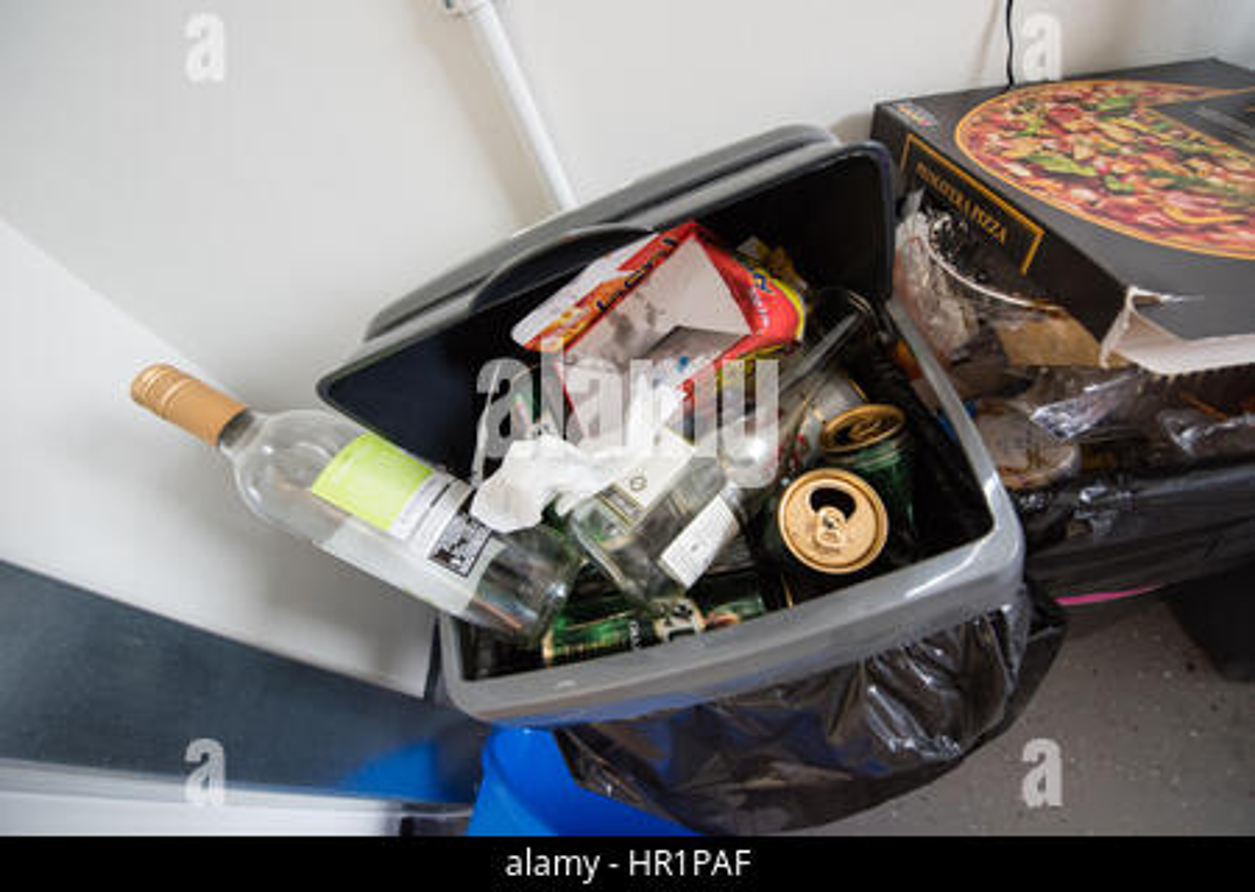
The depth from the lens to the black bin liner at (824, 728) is 19.1 in.
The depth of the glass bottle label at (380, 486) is 16.0 in.
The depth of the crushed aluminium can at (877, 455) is 16.3 in.
